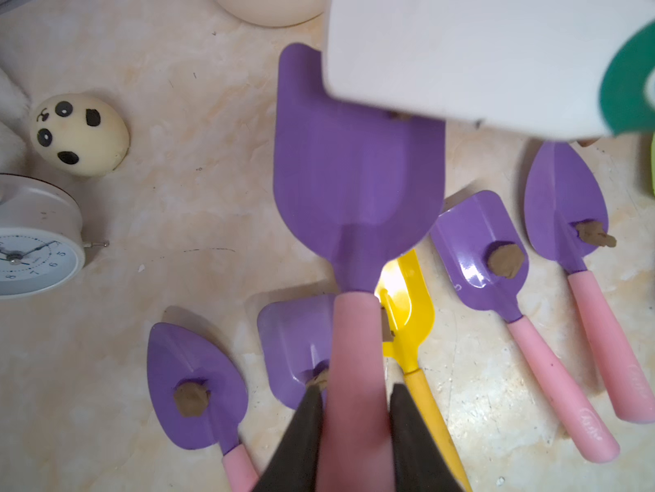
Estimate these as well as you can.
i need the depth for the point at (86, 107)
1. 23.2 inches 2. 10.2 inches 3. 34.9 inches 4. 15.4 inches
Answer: 2.
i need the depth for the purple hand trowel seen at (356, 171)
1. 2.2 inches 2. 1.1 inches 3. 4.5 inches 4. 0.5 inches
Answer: 3.
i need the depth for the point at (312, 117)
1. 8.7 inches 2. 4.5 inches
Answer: 2.
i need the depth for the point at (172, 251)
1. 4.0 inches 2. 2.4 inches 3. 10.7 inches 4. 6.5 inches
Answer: 3.
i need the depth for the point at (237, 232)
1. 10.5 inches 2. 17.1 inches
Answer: 1.
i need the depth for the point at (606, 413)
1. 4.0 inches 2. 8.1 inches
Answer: 2.
